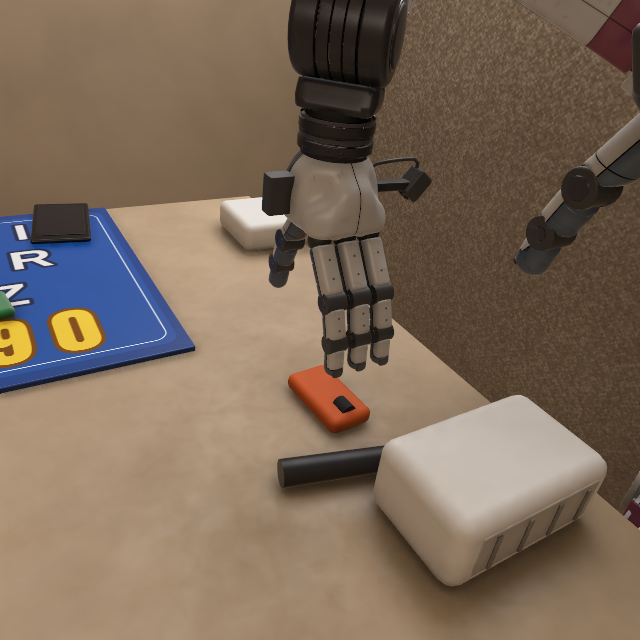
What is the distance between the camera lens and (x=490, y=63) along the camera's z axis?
1399 mm

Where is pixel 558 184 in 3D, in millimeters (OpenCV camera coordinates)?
(533, -303, 1300)

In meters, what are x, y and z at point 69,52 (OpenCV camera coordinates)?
(-0.662, -0.707, 1.536)

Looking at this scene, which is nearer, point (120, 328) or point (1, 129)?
point (120, 328)

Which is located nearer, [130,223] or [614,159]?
[614,159]

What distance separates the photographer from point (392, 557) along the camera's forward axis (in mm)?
513

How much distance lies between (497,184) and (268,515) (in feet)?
3.802

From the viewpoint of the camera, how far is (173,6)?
1605mm

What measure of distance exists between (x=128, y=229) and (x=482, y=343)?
999 mm

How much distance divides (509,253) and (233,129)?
0.971 meters

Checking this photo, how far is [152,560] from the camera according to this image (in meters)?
0.485

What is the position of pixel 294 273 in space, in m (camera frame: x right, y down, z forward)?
(-0.042, -0.076, 0.948)

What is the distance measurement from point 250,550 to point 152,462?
14.0 cm

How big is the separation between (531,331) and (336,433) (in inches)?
37.64

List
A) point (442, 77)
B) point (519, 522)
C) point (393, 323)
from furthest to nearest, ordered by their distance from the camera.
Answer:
1. point (442, 77)
2. point (393, 323)
3. point (519, 522)

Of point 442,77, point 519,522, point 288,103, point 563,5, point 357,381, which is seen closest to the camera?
point 519,522

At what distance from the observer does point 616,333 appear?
1246mm

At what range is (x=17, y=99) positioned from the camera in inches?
60.27

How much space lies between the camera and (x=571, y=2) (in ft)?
1.891

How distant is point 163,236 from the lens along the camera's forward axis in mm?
1012

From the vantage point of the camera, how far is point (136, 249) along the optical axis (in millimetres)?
959

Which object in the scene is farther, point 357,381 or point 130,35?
point 130,35

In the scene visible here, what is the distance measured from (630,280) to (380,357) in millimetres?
924
